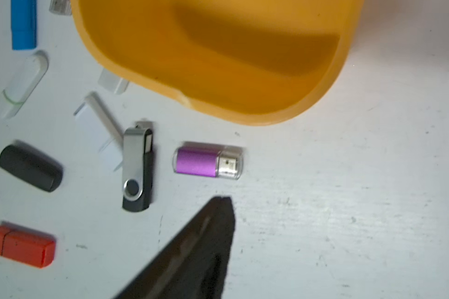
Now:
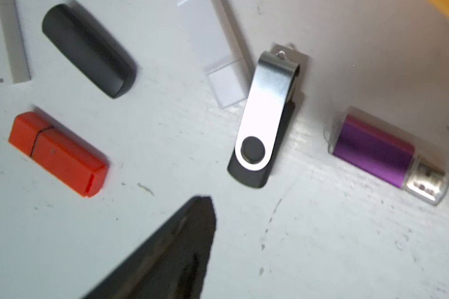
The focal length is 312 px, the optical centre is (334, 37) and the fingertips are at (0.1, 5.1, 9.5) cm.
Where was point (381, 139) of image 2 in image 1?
[198, 153]
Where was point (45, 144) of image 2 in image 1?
[10, 242]
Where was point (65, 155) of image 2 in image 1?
[24, 243]
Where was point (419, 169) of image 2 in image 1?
[222, 162]
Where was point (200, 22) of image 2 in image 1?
[90, 125]
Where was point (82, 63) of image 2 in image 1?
[26, 177]
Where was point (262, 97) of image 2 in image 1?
[130, 154]
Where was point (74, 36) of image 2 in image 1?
[19, 162]
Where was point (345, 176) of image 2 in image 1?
[193, 184]
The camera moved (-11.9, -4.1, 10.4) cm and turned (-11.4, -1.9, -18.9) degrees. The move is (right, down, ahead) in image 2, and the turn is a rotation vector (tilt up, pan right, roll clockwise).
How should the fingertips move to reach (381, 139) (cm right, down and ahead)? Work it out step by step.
Match in image 1: (198, 153)
Lens distortion: small
Corrected for the turn = (198, 153) rotated by (11.4, 1.9, 18.9) degrees = (196, 41)
Disparity in x = 196 - 381 = -185 px
Pixels from centre = 196 - 334 = -138 px
Depth = (focal length * move right - pixels from centre * move ahead) / disparity = (312 * (-11.9) - (-138) * 10.4) / (-185) = (-3712.8 - (-1435.2)) / (-185) = -2277.6 / (-185) = 12.3 cm
Right of the camera ≈ 1.8 cm
Down from the camera ≈ 3.7 cm
Offset = (right, down, depth) - fingertips = (1.8, 3.7, 12.3) - (0.1, 5.1, 9.5) = (1.7, -1.4, 2.8) cm
Between the fingers? no
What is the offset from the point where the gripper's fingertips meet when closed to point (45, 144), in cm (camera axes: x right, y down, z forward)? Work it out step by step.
Match in image 1: (10, 242)
Lens distortion: small, but non-square pixels can throw off triangulation
Depth ≈ 15.6 cm
Right of the camera ≈ -14.5 cm
Down from the camera ≈ 5.0 cm
Offset = (right, down, depth) - fingertips = (-14.5, 5.0, 15.6) - (0.1, 5.1, 9.5) = (-14.6, -0.1, 6.1) cm
Between the fingers? no
